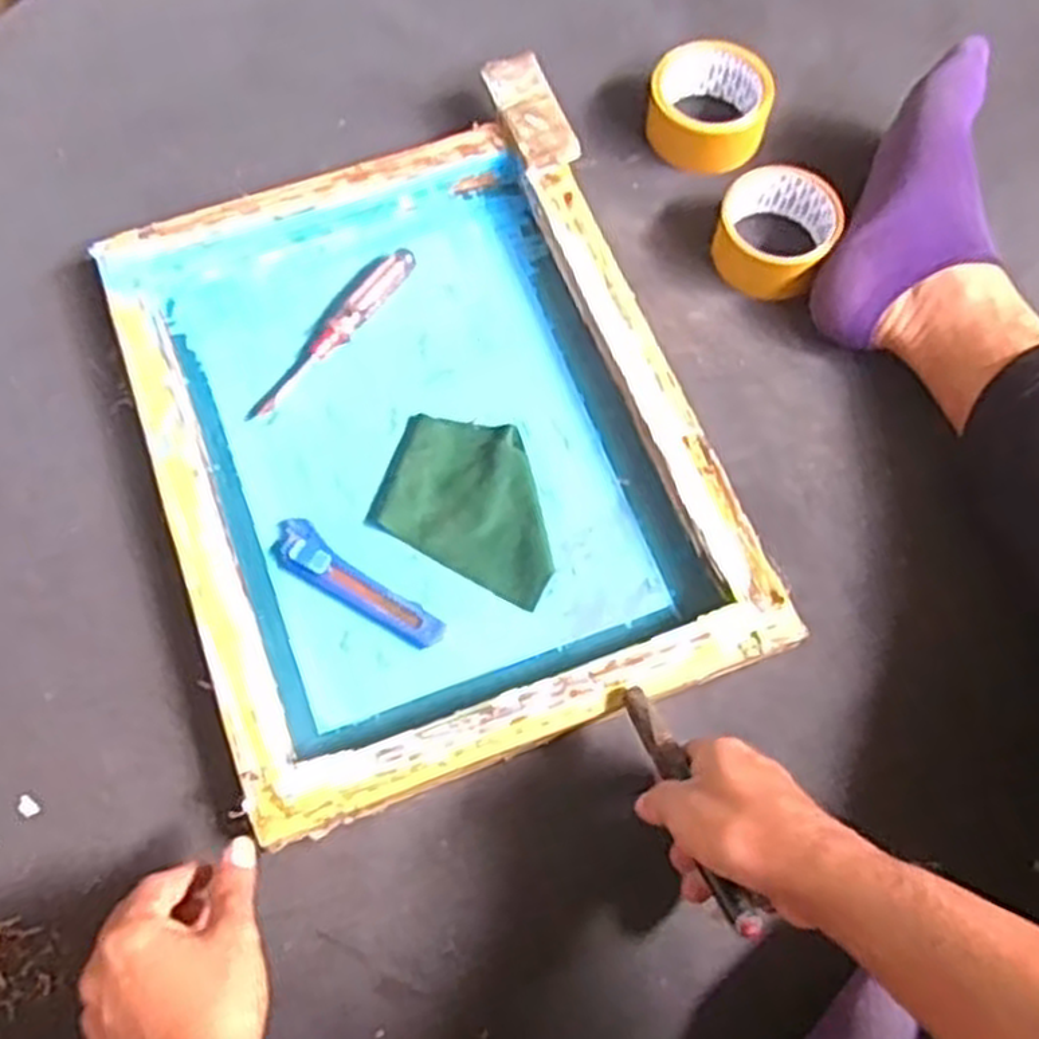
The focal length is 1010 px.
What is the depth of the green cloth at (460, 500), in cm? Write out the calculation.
Edge pixels: (383, 477), (554, 570)
Real span across the line of sight ≈ 13.6 cm
Span in pixels = √((554 - 383)² + (570 - 477)²) = 195 px
Distance = focal length × real span / span in pixels = 1010 × 13.6 / 195 = 70.4 cm
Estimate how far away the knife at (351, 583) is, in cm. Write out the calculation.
Edge pixels: (278, 524), (436, 642)
Real span across the line of sight ≈ 13.3 cm
Span in pixels = √((436 - 278)² + (642 - 524)²) = 197 px
Distance = focal length × real span / span in pixels = 1010 × 13.3 / 197 = 68.2 cm
